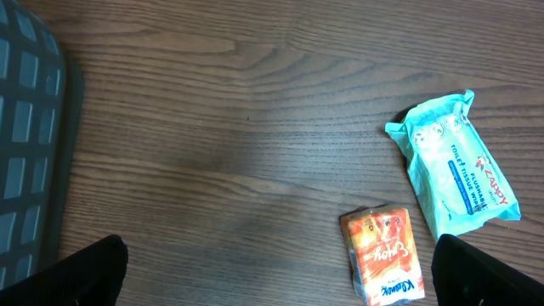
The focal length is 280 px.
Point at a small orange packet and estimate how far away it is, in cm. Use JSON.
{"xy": [376, 228], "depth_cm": 22.8}
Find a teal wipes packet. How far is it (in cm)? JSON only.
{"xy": [465, 195], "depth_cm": 22.7}
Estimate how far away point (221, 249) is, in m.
0.251
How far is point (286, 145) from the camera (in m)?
0.255
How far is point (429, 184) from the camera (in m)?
0.231
